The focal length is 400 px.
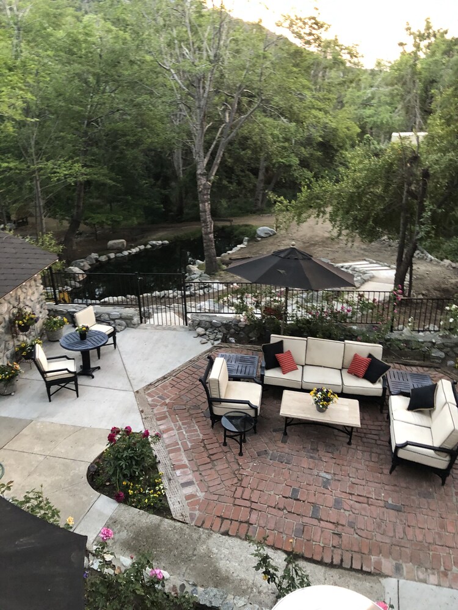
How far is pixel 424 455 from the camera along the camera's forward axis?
5.02 meters

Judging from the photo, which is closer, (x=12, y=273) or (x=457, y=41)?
(x=12, y=273)

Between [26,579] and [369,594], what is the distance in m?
3.33

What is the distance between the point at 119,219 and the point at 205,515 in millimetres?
18586

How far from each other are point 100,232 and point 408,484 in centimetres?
2190

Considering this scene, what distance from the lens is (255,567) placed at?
371cm

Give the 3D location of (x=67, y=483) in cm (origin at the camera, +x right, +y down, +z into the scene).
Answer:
(-205, 227, 509)

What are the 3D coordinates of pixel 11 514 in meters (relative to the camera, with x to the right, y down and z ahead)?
(-1.38, 1.33, 2.54)

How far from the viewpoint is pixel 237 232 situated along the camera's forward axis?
75.7ft

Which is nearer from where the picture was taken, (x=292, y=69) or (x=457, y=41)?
(x=292, y=69)

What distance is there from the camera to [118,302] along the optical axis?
1215 centimetres

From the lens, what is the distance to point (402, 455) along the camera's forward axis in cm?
514

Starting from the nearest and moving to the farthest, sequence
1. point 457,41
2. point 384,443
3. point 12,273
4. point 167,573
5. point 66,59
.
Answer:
point 167,573, point 384,443, point 12,273, point 66,59, point 457,41

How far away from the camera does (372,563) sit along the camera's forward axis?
4.19 meters

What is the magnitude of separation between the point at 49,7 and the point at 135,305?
1700 cm

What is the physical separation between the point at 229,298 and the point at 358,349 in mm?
4445

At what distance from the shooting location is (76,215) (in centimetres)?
1934

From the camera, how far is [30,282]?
8.62 m

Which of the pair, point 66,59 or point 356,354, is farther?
point 66,59

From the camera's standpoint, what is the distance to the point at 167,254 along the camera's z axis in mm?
20969

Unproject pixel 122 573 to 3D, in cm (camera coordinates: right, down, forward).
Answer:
(-94, 237, 352)

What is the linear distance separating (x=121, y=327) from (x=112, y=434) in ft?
14.5

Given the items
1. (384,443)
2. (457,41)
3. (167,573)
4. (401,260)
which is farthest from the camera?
(457,41)
